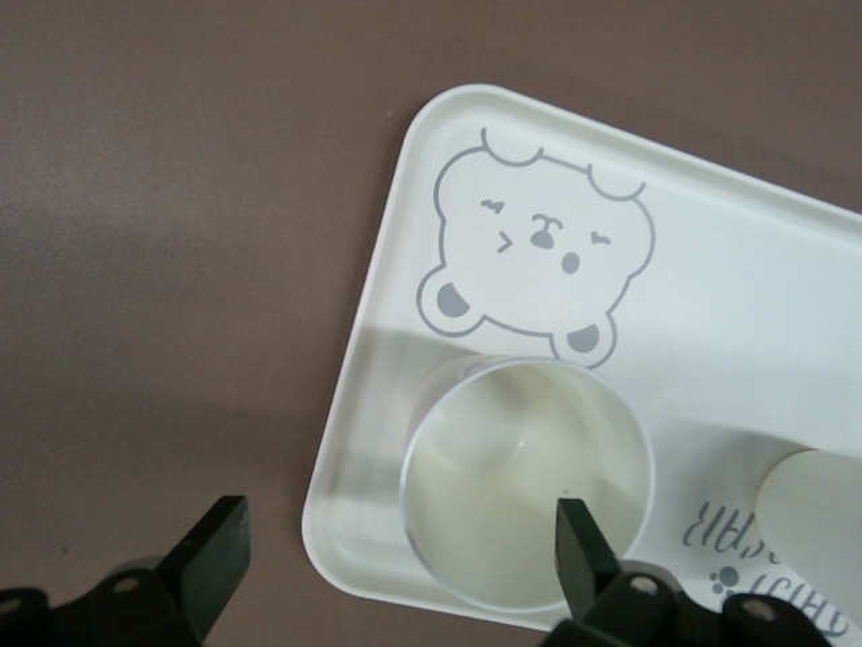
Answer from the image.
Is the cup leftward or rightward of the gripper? Right.
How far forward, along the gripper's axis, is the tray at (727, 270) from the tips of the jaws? Approximately 8.4 cm.
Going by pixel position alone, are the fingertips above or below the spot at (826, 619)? Above.
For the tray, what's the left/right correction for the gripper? 14.6 cm to the right.
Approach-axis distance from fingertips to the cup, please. Approximately 5.8 cm.
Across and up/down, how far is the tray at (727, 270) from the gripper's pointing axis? 14.6 cm to the right, 8.3 cm up.
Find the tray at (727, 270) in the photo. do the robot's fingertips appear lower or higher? Lower.
